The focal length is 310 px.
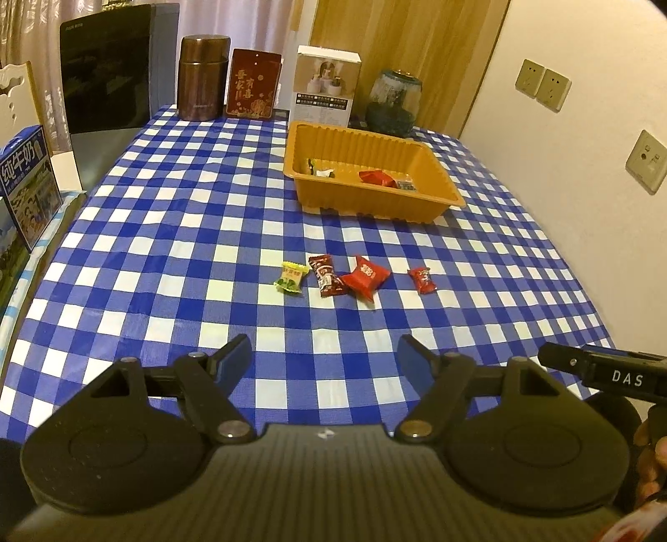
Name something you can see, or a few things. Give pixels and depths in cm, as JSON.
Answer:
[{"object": "red packet", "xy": [366, 277], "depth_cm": 33.9}, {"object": "red box", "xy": [253, 86], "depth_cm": 58.4}, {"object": "dark brown bar", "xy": [327, 275], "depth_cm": 34.5}, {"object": "red snack", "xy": [374, 176], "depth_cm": 49.9}, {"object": "yellow-green candy", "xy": [291, 277], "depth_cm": 33.5}, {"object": "small red candy", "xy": [422, 280], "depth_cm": 36.7}]

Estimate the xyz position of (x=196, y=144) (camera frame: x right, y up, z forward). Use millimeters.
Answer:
(-244, 227, 525)

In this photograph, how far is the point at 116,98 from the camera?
2.130 ft

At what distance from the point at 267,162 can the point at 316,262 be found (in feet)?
0.848

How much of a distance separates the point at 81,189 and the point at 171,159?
67.1 cm

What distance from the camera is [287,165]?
40.3 cm

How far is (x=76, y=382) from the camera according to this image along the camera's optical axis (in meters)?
0.200

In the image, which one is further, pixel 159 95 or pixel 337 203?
pixel 159 95

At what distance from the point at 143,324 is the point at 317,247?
0.229 m

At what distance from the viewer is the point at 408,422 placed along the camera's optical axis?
62 millimetres

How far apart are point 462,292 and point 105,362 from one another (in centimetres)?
42.1

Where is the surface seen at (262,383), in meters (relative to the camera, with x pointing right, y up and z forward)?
(-0.055, -0.105, 0.255)

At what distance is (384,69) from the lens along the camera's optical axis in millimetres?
678

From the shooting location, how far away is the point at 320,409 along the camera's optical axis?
24.8 cm

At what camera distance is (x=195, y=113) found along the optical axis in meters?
0.585

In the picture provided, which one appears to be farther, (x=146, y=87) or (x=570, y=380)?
(x=146, y=87)

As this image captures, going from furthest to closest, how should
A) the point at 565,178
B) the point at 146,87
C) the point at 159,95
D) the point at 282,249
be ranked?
1. the point at 159,95
2. the point at 146,87
3. the point at 565,178
4. the point at 282,249

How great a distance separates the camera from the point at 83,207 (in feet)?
1.149
